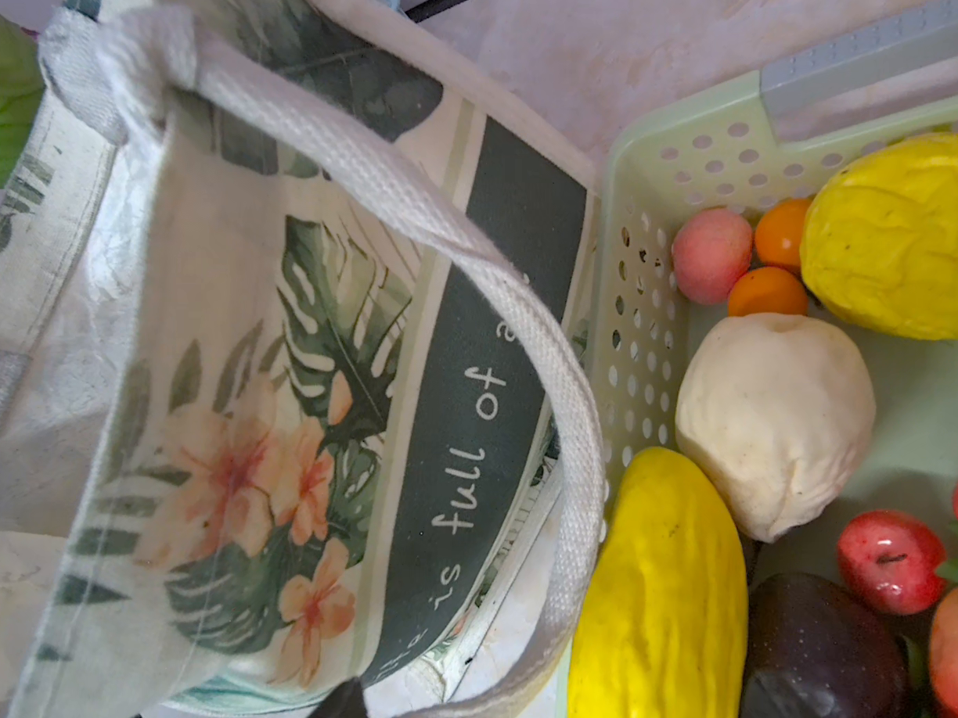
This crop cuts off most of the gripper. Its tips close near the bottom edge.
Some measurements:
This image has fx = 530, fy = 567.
Looking at this frame, how far are the fingertips from the dark purple fruit at (826, 656)? Give it in meters. Just the number.
0.114
whats the distance gripper tips -> the long yellow fruit at (656, 664)
Give it in meters. Just the number.
0.072
